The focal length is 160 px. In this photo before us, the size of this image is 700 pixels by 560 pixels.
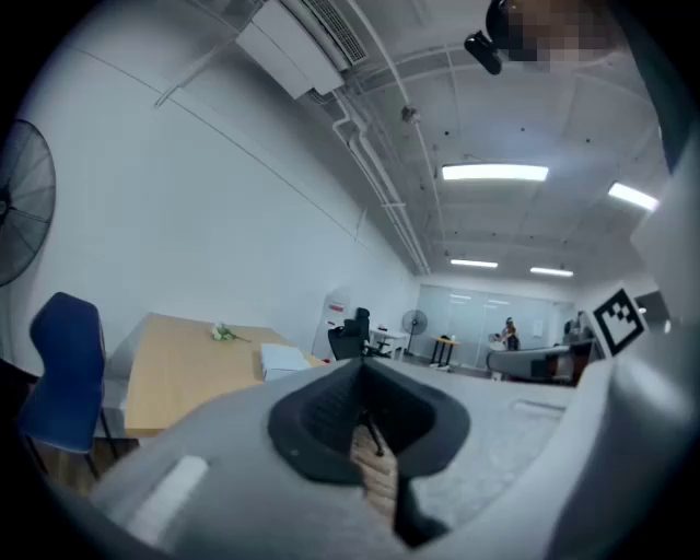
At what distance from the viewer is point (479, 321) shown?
461.1 centimetres

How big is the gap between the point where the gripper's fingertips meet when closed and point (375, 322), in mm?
3758

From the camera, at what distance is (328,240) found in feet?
7.42

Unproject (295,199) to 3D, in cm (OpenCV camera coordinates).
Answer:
(-71.7, -89.9, 173.0)

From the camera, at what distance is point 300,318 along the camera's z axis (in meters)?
1.94

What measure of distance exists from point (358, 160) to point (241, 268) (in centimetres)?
187.1

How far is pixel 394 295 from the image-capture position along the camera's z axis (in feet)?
14.93

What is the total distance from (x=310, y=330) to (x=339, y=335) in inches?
23.97

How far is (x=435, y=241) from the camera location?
17.001 feet

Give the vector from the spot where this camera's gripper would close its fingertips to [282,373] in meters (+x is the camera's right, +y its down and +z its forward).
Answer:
(-0.387, 0.429, 0.609)

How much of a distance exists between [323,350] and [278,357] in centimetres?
131.1

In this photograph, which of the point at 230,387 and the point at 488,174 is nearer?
the point at 230,387

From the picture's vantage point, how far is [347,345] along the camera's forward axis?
69.69 inches

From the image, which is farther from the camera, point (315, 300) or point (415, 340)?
point (415, 340)

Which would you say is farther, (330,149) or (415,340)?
(415,340)

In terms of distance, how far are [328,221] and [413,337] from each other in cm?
490.4

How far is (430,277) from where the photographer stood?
19.256 ft

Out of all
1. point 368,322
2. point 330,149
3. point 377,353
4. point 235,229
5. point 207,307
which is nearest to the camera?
point 207,307

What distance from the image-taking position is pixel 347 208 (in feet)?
8.30

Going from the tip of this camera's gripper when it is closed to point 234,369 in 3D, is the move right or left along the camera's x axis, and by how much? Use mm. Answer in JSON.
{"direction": "left", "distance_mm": 633}

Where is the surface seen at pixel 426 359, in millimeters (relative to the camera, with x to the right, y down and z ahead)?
(2193, 2654, 4819)

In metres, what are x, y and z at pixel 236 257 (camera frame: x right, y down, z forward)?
(-1.080, -0.179, 1.272)

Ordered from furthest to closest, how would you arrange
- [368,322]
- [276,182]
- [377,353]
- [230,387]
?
1. [368,322]
2. [377,353]
3. [276,182]
4. [230,387]

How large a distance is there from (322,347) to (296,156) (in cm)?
242.4

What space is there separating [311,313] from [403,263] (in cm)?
361.3

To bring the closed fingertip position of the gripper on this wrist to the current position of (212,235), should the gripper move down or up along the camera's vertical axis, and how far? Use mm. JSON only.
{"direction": "up", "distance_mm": 398}

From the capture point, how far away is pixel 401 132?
211.4 cm
